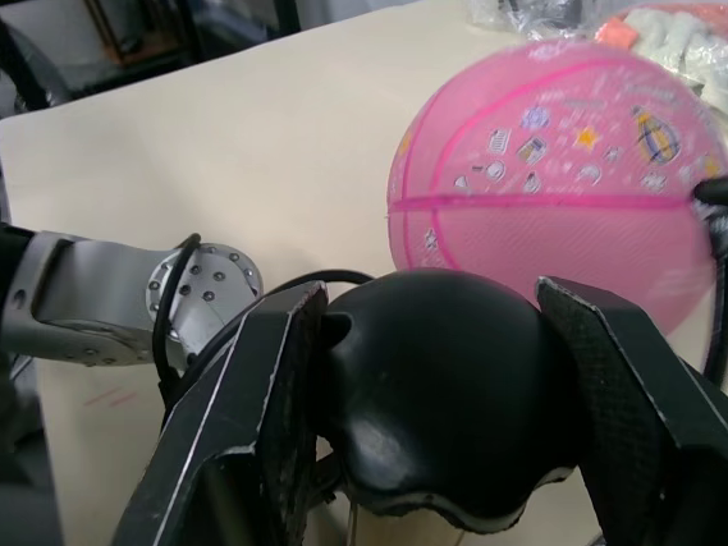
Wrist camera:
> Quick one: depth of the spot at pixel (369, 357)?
Estimated at 76mm.
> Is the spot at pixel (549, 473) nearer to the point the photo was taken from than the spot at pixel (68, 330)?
Yep
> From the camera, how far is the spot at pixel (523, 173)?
Roughly 206mm from the viewpoint.
